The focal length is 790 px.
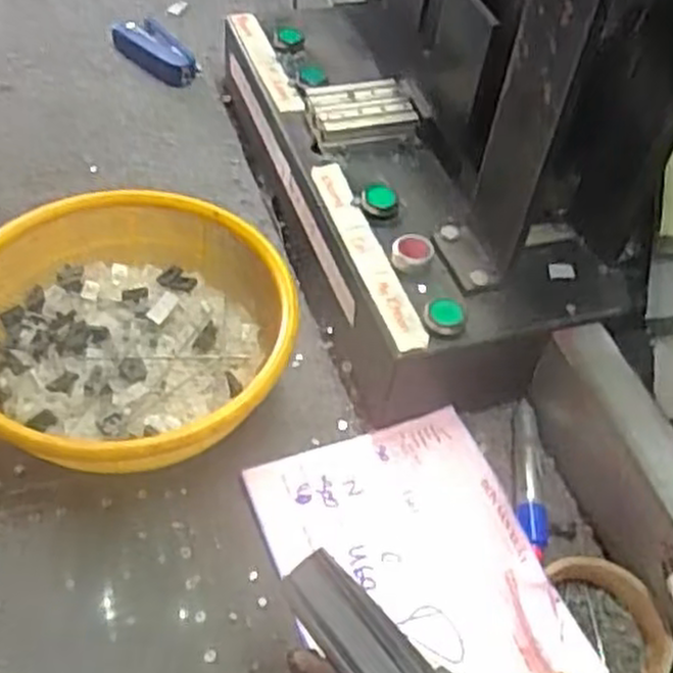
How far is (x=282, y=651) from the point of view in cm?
46.4

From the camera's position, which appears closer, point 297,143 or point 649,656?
point 649,656

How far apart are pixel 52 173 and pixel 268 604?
0.443m

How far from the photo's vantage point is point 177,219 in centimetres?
60.3

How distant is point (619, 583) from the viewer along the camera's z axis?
0.496 metres

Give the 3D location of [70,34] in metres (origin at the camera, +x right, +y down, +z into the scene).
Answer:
(-0.286, -0.324, 0.848)

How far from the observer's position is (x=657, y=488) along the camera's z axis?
0.474m

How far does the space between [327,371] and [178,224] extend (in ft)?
0.526

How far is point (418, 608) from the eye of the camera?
19.26 inches

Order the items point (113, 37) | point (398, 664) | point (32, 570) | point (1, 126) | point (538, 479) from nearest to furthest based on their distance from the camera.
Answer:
1. point (398, 664)
2. point (32, 570)
3. point (538, 479)
4. point (1, 126)
5. point (113, 37)

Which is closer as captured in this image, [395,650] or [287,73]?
[395,650]

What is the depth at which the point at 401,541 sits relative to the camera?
0.515 m

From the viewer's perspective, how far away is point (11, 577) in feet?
1.540

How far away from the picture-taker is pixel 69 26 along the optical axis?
0.858 meters

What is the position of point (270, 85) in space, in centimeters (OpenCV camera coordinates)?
(-5.9, -21.8, 69.7)

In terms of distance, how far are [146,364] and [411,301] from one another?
0.192 meters

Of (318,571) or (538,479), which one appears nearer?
(318,571)

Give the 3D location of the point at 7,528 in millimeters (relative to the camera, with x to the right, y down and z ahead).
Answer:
(-209, 122, 490)

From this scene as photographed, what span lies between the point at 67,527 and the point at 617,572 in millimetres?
345

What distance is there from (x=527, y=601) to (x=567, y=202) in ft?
1.023

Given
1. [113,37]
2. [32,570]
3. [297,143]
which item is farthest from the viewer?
[113,37]

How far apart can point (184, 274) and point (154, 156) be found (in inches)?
7.23

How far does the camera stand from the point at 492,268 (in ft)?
1.858
